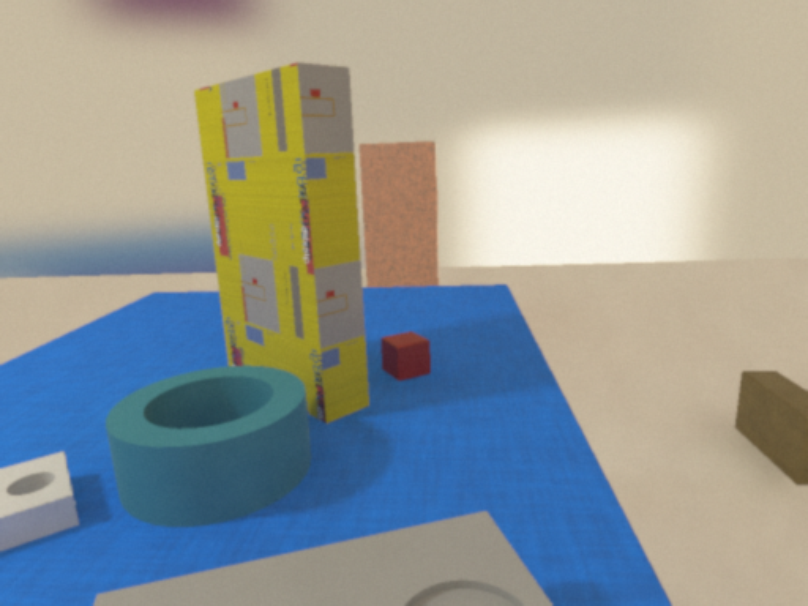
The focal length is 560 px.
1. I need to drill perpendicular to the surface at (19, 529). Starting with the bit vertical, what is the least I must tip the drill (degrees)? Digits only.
90
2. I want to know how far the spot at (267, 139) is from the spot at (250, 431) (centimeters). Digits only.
20.5
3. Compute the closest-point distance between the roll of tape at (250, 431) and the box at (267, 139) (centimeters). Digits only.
2.5
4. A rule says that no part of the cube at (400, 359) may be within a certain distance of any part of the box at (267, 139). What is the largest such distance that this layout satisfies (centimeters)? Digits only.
4.8
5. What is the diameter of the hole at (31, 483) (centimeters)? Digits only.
2.3
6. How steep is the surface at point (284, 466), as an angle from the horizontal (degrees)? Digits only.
90
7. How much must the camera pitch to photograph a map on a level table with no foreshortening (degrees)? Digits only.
75
